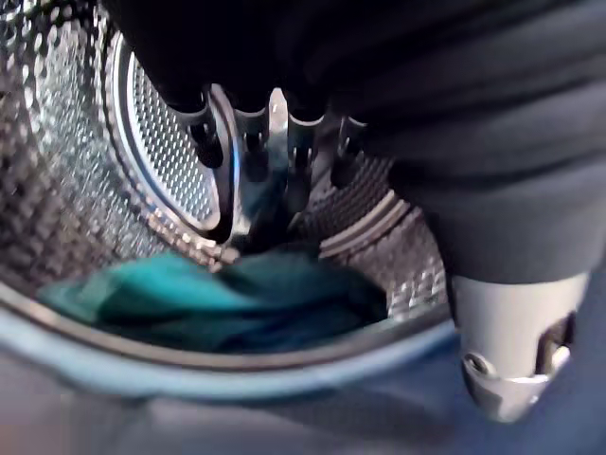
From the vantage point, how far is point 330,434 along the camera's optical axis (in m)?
0.083

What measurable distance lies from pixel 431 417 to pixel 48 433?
0.476ft

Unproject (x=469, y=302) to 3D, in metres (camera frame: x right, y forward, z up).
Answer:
(0.043, 0.076, -0.017)

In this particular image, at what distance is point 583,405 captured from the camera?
121mm

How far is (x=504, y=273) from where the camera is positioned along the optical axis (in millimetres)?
65

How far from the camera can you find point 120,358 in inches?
2.91

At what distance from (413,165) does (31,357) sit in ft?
0.340

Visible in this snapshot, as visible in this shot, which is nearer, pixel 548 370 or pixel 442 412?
pixel 548 370

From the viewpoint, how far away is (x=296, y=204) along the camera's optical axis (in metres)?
0.247

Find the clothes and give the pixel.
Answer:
[237,298]

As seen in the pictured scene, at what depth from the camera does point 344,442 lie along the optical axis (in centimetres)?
8.3

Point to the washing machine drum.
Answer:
(156, 123)

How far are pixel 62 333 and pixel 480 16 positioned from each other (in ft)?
0.357

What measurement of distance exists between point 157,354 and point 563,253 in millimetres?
101

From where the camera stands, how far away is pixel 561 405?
0.122 metres

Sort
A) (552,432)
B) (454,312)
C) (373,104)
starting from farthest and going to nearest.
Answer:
(552,432) > (454,312) > (373,104)

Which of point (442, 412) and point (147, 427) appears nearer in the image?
point (147, 427)

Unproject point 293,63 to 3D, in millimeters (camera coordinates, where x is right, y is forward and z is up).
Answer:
(-4, 65, 39)

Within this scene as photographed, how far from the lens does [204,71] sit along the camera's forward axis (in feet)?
0.260
